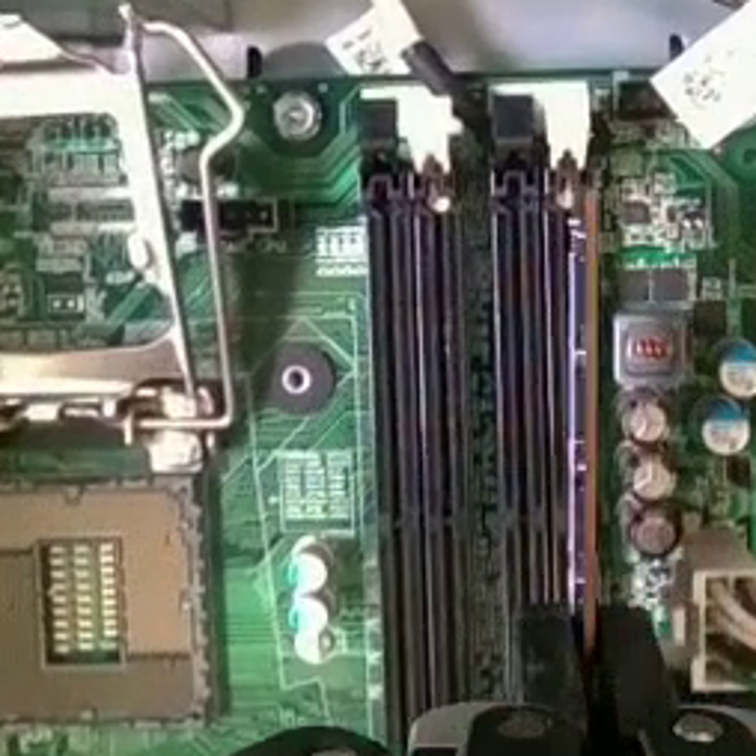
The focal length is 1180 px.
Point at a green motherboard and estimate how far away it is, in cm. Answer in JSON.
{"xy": [331, 474], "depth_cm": 19.7}
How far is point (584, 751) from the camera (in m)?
0.115
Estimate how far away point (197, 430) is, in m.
0.194
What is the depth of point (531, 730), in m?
0.116
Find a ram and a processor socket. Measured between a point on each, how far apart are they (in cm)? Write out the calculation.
Ram: at (587, 537), depth ≈ 18.8 cm
Processor socket: at (87, 590), depth ≈ 19.8 cm
Difference across the image ≈ 8.4 cm
Depth difference = 19.8 − 18.8 = 1.0 cm
Total distance = √(difference across the image² + depth difference²) = √(8.4² + 1.0²) = 8.5 cm
